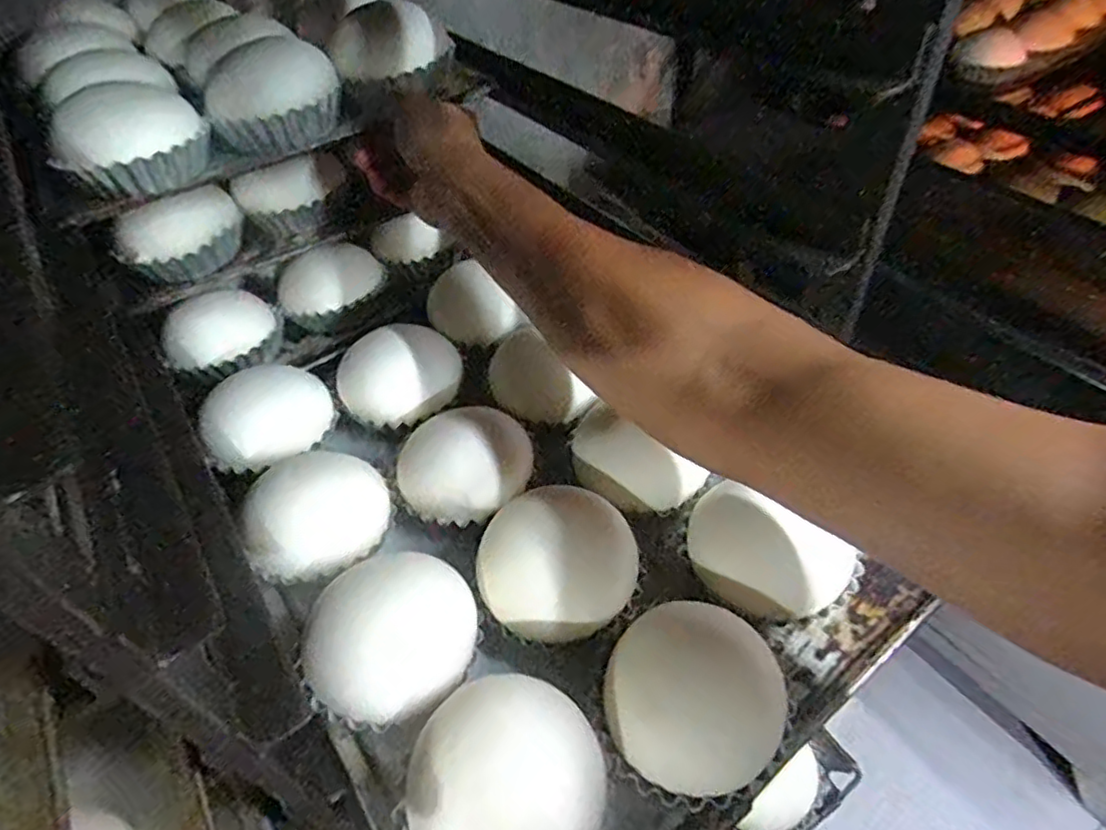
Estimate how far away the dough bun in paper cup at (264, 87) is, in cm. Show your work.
Edge pixels: (202, 94), (340, 94)
Actual size ≈ 10.1 cm
Size in pixels = 340 - 202 = 138 px
Focal length ≈ 650 px
Distance = focal length · actual size / size in pixels = 650 · 10.1 / 138 = 47.6 cm
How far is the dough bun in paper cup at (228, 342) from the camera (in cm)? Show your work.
Edge pixels: (159, 337), (283, 337)
Actual size ≈ 10.1 cm
Size in pixels = 283 - 159 = 124 px
Distance = focal length · actual size / size in pixels = 650 · 10.1 / 124 = 52.9 cm
